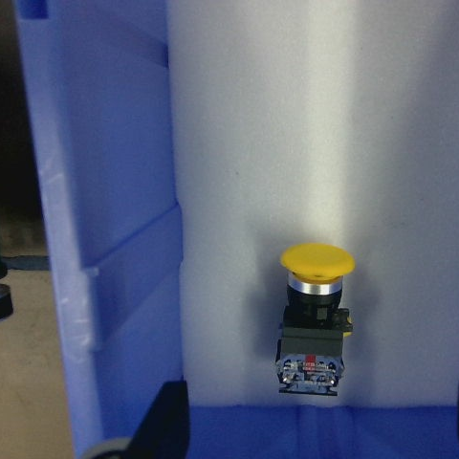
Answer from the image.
In this image, the bin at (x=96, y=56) sits on the gripper's left.
In the eye-in-hand camera, the up/down gap between the gripper's aim and the bin is 11.6 cm up.
